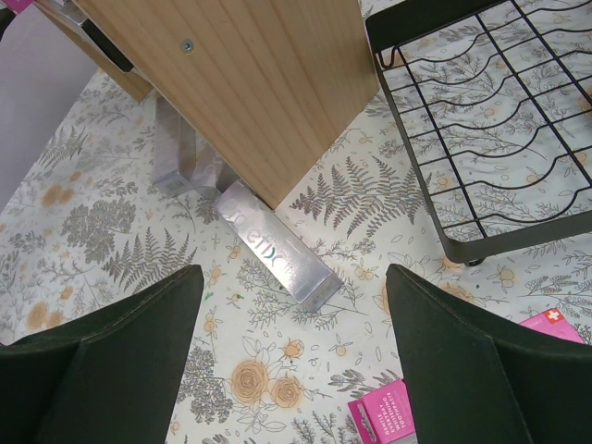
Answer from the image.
To keep the part of the pink box at [549, 323] in view, which half of the photo should you cover, the right or left?
left
Which side of the pink box at [549, 323] do I nudge, left or right, so it ends up closer to the middle of the image?
right
